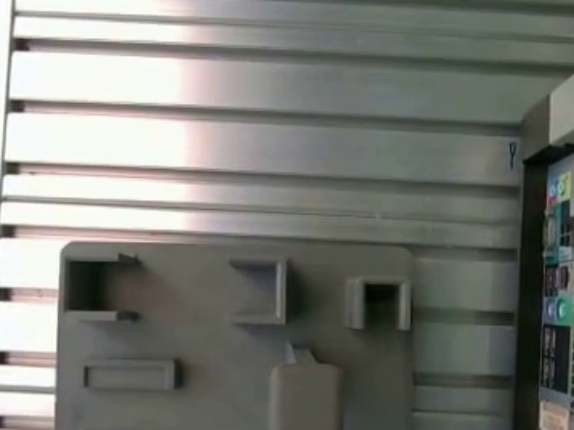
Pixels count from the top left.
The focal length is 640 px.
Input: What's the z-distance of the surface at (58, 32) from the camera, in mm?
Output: Close to 419 millimetres.
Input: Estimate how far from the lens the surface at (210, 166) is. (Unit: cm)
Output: That's 40.6 centimetres.
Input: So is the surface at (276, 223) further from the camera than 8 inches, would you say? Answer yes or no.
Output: yes
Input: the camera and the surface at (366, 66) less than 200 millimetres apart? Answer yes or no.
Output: no
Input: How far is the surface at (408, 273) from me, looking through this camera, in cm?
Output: Maybe 39.1 centimetres.
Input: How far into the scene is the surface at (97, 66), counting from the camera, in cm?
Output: That's 41.5 centimetres.
